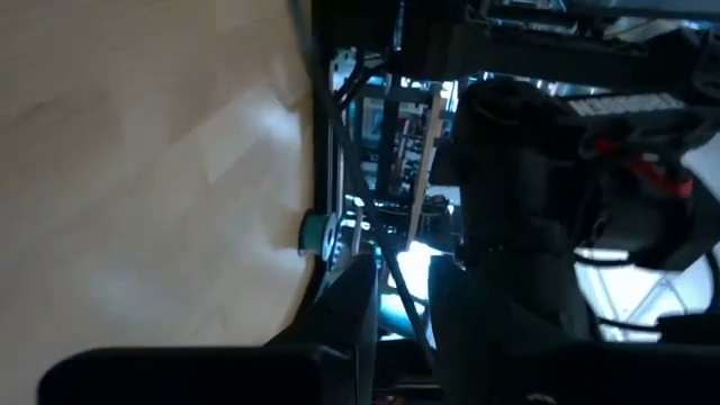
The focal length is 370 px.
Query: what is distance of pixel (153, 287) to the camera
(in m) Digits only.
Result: 0.204
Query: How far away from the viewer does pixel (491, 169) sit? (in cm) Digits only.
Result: 22.5
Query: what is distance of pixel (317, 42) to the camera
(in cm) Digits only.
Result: 40.3
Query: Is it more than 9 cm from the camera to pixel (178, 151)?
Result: yes
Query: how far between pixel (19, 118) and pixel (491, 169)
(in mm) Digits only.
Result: 220
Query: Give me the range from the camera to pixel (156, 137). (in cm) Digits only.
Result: 18.5
